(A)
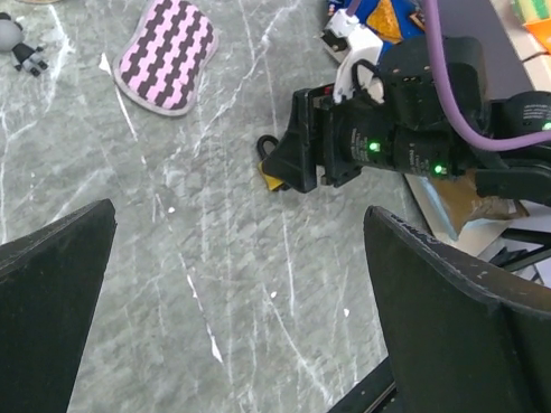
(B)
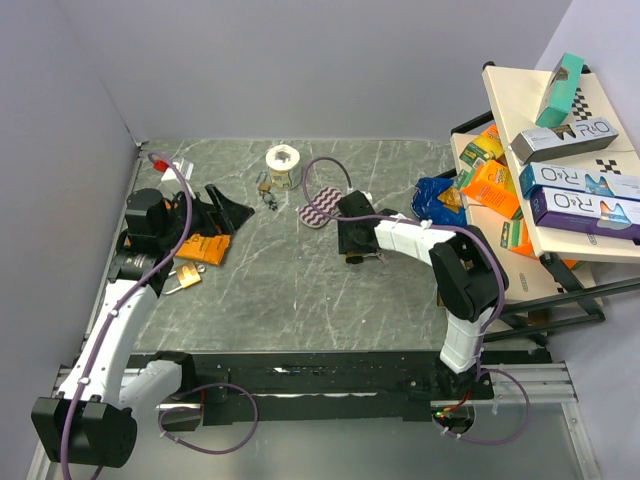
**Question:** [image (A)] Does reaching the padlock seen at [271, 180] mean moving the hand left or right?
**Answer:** right

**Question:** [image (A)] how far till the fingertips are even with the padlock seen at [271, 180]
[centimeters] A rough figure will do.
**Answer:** about 22 centimetres

